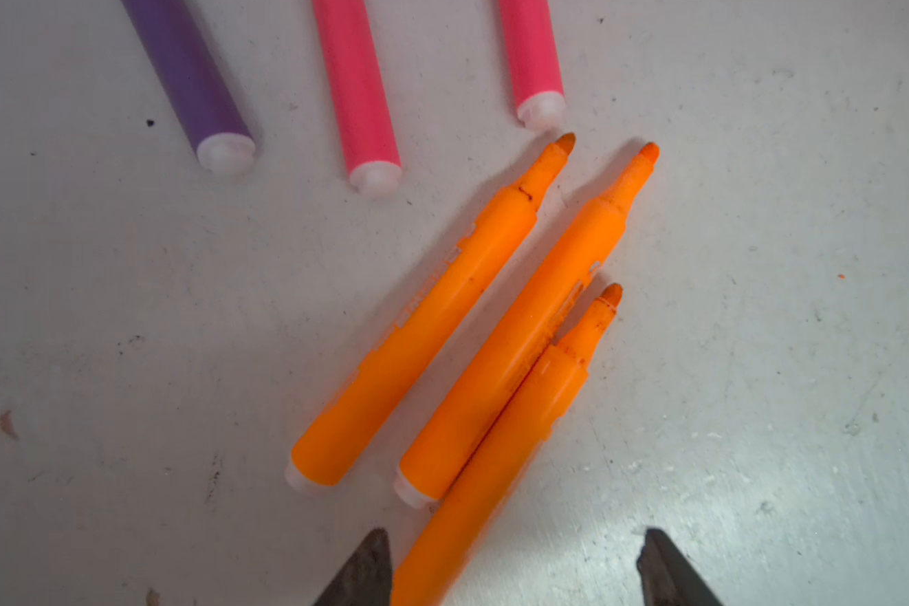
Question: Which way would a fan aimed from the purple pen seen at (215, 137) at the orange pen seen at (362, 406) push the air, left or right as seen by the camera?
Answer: Right

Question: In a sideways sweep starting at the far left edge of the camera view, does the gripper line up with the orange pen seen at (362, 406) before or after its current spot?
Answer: Before

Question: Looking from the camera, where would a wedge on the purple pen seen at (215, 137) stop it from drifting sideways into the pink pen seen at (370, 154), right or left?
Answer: Right

